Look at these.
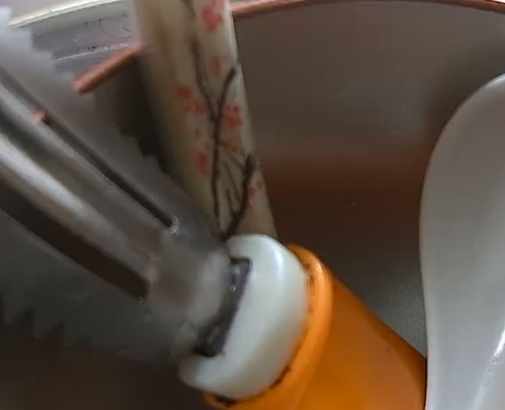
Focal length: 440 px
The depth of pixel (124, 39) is 0.38 meters.
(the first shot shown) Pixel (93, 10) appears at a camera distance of 0.36 meters.
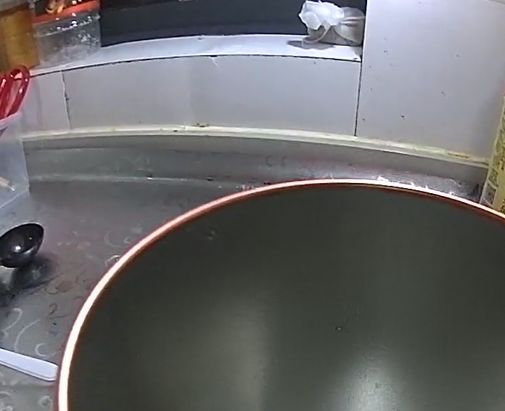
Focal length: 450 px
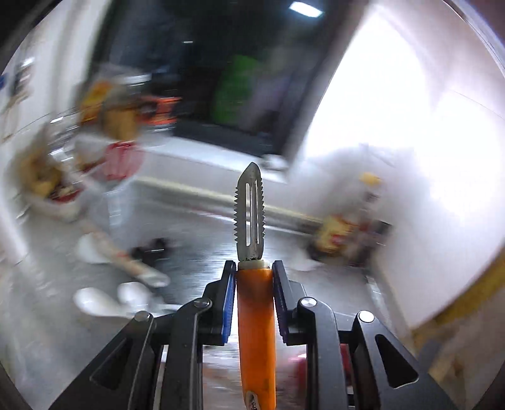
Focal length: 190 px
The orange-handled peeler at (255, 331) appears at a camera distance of 0.10 meters.
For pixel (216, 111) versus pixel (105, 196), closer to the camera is pixel (105, 196).
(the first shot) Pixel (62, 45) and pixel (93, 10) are 0.05 meters apart.
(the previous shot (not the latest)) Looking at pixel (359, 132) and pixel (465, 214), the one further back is pixel (359, 132).
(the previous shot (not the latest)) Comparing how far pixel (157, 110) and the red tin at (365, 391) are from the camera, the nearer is the red tin at (365, 391).
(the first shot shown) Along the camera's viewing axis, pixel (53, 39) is 0.37 meters out.
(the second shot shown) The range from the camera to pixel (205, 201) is 0.40 meters.
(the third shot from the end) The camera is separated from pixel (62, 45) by 0.38 meters.
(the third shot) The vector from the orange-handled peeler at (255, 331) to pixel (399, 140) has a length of 0.56 meters.
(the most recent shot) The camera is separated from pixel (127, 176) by 0.33 meters.
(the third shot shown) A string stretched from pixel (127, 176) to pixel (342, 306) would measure 0.56 meters.
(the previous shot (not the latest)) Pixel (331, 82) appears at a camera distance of 0.37 meters.
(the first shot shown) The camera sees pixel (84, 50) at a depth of 0.38 meters.
